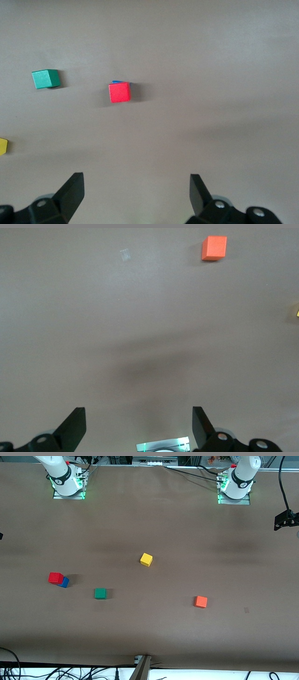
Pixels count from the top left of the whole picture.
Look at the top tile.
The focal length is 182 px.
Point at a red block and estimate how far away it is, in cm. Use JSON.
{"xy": [119, 91], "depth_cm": 47.9}
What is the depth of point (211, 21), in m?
0.53
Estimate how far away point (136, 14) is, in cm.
52.2
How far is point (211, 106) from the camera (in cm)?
57.8
